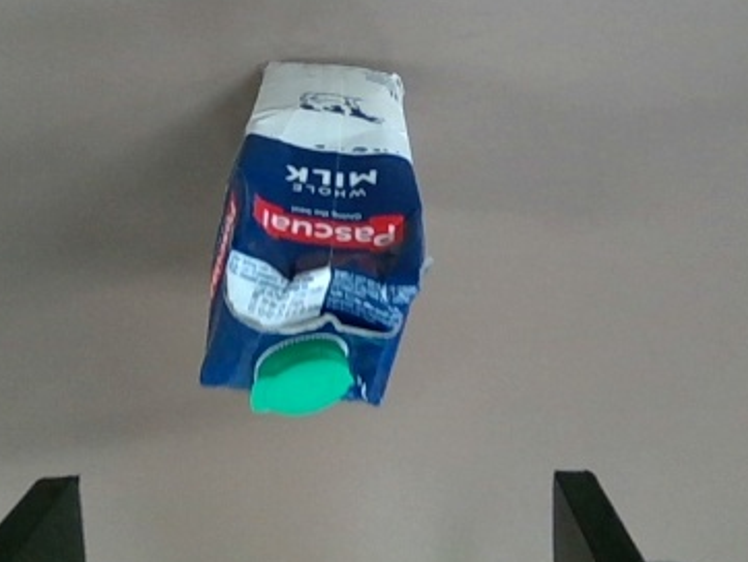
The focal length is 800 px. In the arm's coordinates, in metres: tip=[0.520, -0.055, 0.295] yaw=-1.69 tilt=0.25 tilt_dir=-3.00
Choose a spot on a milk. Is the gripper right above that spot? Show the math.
Milk: pixel (313, 259)
Going straight down, the gripper lands at: (313, 273)
Error right in the image ~ 0.000 m
Error up in the image ~ 0.000 m
Image right, in the arm's axes = (cos(yaw), sin(yaw)) = (cos(-1.69), sin(-1.69)) = (-0.119, -0.993)
Image up, in the arm's axes = (-sin(yaw), cos(yaw)) = (0.993, -0.119)
Move = error right * image right + error up * image up = 0.000 * (-0.119, -0.993) + 0.000 * (0.993, -0.119) = (0.000, 0.000) m
New position = tip + move = (0.520, -0.055) + (0.000, 0.000) = (0.520, -0.055) m
Distance to move = sqrt(0.000**2 + 0.000**2) = 0.000 m
Lined up (within 0.02 m)? 0.000 < 0.02, so yes
